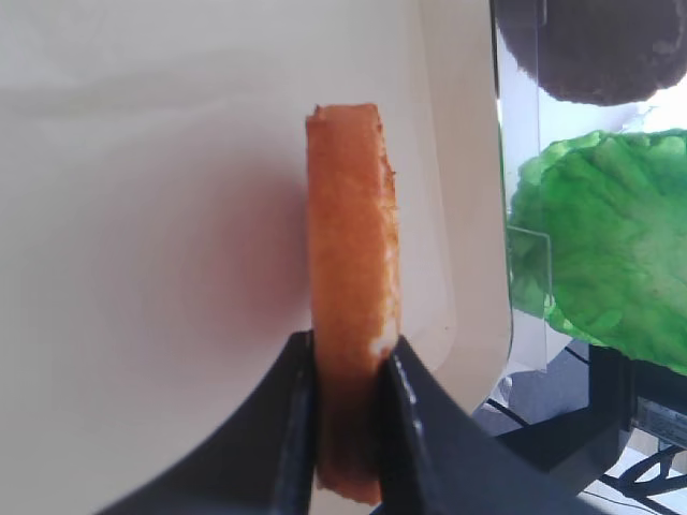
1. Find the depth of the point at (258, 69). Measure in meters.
The point at (258, 69) sits about 0.154m away.
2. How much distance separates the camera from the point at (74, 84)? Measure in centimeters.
It's about 12.5cm away.
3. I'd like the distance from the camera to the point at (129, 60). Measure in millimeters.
The depth is 132mm.
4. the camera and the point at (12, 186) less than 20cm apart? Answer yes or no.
yes
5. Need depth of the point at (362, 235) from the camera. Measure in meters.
It's 0.093m away.
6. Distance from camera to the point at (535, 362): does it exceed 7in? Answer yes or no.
yes
